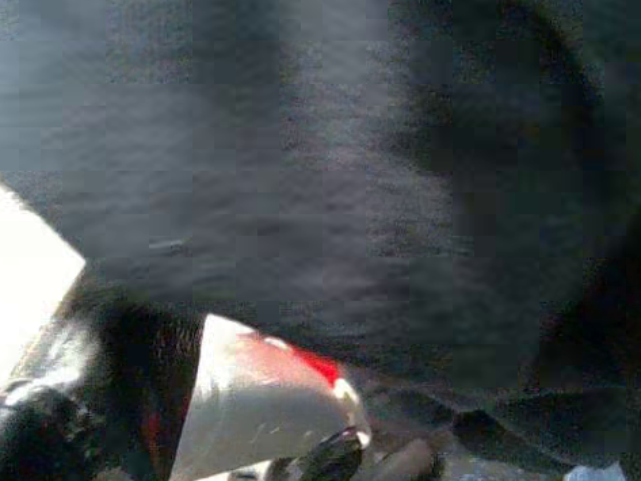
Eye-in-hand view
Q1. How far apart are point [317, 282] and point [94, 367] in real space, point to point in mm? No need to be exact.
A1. 28 mm

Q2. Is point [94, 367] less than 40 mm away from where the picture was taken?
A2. nope

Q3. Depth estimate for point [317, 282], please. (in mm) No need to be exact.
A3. 53 mm

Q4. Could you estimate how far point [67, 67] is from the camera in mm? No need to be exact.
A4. 54 mm

